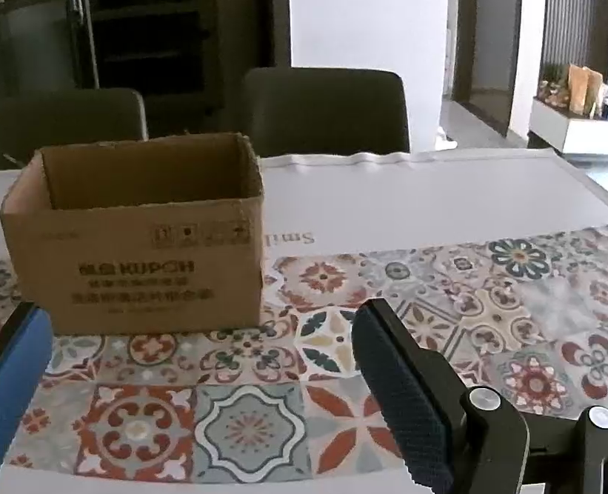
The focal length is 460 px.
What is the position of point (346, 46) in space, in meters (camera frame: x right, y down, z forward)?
(0.170, -0.685, 1.484)

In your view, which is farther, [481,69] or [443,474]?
[481,69]

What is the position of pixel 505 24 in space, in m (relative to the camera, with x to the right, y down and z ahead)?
(1.670, -1.617, 3.028)

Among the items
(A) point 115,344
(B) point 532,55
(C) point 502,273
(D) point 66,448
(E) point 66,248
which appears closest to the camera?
(D) point 66,448

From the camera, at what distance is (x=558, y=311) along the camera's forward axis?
47.9cm

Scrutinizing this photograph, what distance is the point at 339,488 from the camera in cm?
31.4

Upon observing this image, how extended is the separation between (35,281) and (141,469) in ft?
0.643

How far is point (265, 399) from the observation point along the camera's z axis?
381mm

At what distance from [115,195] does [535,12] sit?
2874 millimetres

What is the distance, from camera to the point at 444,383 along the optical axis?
0.304 feet

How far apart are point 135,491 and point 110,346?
16.2 cm

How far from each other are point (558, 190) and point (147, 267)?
0.697m

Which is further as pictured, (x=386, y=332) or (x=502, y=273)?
(x=502, y=273)

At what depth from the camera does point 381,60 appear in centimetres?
153.6

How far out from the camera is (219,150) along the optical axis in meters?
0.479

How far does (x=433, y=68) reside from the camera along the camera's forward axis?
5.206 feet

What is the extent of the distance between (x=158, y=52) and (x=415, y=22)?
3.241ft

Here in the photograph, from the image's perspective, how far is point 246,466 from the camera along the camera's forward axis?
325 mm

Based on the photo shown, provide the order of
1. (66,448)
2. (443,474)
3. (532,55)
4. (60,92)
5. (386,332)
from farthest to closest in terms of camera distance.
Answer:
(532,55)
(60,92)
(66,448)
(386,332)
(443,474)

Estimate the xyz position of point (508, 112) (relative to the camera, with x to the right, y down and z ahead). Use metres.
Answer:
(1.510, -0.887, 2.956)

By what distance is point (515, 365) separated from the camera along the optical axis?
416mm

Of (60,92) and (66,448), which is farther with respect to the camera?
(60,92)

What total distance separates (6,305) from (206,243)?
26.7cm
